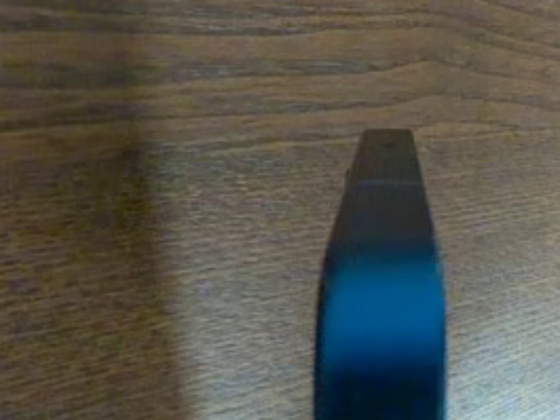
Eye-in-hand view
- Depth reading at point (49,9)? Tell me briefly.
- 12.2 centimeters from the camera.
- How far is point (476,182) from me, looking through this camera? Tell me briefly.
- Close to 18.0 centimeters.
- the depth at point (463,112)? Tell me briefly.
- I'd say 17.5 centimeters.
